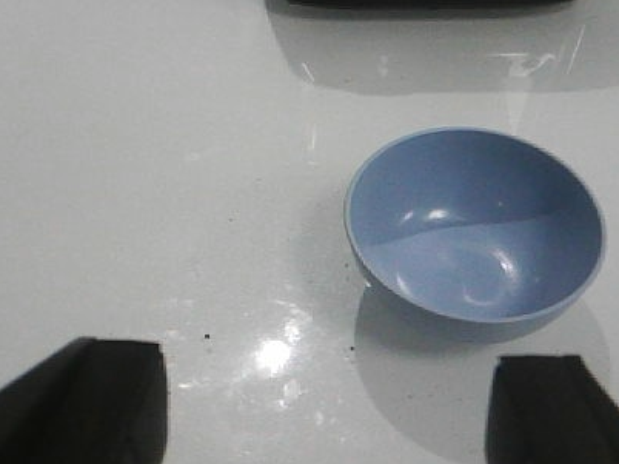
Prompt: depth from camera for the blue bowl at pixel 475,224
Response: The estimated depth of the blue bowl at pixel 475,224 from the camera is 449 mm.

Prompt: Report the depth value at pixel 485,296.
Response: In camera coordinates, pixel 485,296 has a depth of 419 mm.

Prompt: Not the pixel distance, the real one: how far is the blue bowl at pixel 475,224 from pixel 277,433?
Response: The blue bowl at pixel 475,224 and pixel 277,433 sit about 172 mm from each other.

